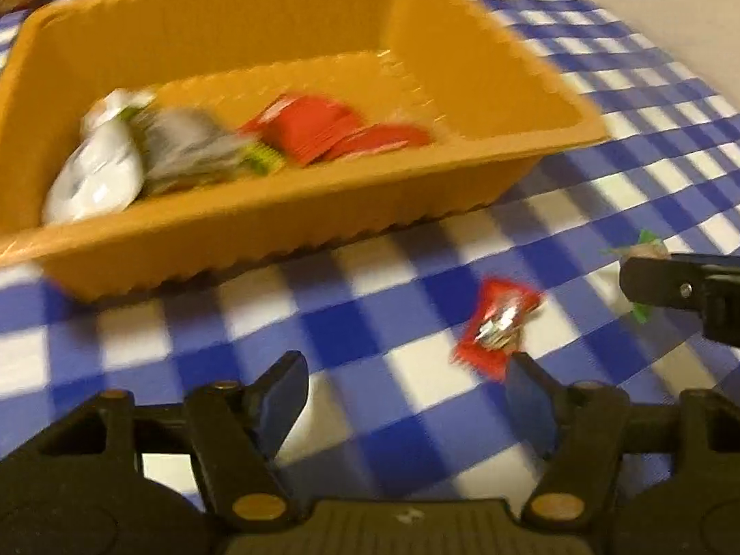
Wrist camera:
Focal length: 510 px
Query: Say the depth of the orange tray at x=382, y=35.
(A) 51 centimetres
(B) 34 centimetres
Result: B
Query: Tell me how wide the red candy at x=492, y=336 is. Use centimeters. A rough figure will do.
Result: 2 centimetres.
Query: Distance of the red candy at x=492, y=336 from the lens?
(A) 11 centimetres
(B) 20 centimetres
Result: B
